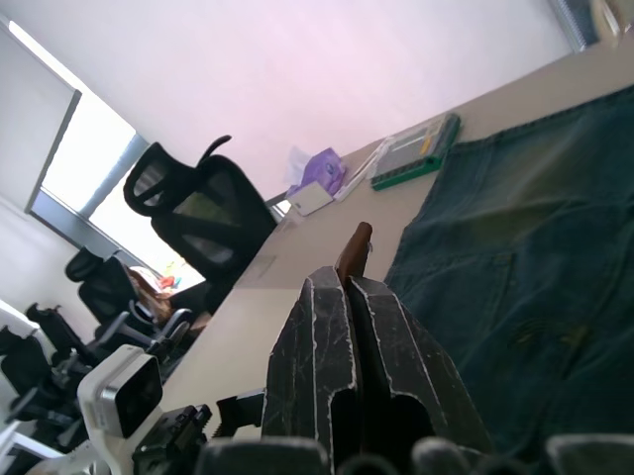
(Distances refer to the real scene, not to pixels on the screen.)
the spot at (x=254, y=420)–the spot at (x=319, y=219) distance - 50.9 centimeters.
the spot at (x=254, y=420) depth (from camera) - 31.3 centimeters.
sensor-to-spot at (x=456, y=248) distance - 40.6 centimeters.
